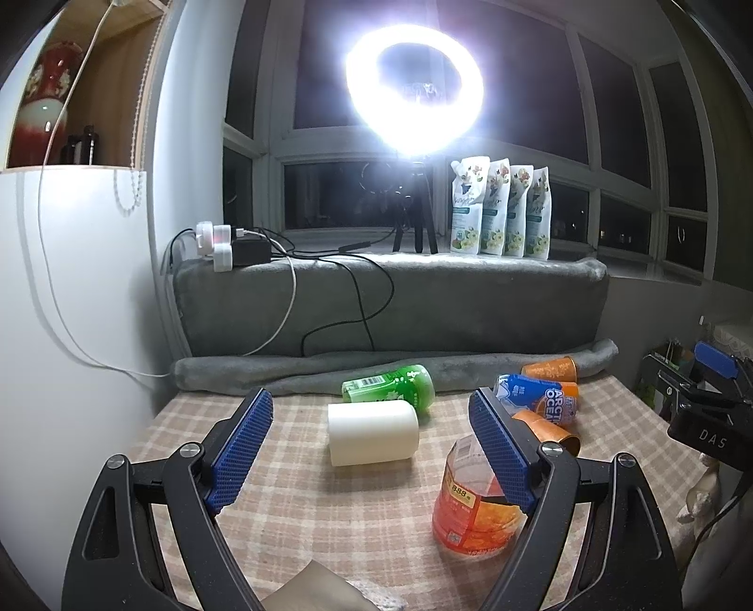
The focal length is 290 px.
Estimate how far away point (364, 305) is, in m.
0.44
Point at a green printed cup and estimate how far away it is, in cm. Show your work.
Pixel: (391, 389)
Edges: (353, 379), (434, 391)
Size in pixels = √((434 - 353)² + (391 - 379)²) = 82 px
Physical size ≈ 10.9 cm
Distance = focal length × physical size / size in pixels = 290 × 10.9 / 82 = 38.5 cm
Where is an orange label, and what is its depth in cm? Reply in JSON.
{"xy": [471, 508], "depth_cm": 16.7}
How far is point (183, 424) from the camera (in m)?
0.34
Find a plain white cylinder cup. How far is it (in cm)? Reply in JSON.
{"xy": [373, 433], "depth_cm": 28.0}
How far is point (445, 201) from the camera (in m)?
1.10
